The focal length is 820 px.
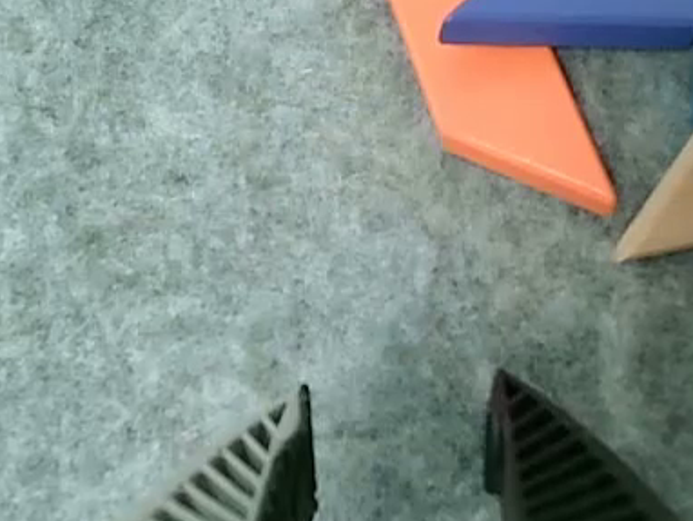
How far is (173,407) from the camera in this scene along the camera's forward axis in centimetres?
14.4

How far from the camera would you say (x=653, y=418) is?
0.131 meters

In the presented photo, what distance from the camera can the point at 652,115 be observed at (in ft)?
0.461

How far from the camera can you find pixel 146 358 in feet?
0.482

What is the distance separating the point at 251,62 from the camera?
0.154 m

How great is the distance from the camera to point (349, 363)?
141mm

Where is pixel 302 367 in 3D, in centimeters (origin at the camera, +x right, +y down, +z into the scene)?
(-0.8, 1.8, 14.2)

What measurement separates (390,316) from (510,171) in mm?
33

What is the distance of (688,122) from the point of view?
0.140 m

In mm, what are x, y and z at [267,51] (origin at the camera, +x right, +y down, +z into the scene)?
(-15, -39, 154)

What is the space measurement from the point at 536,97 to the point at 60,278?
0.091 meters

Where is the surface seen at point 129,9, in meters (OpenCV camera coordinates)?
(-0.041, -0.047, 0.160)

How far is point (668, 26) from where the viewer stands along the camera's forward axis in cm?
14.0

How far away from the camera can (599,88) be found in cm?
14.3

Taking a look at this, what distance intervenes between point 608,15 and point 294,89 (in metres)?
0.056

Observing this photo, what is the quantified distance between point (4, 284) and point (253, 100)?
0.184ft

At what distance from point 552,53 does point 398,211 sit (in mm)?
39

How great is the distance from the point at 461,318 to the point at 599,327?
0.023 metres
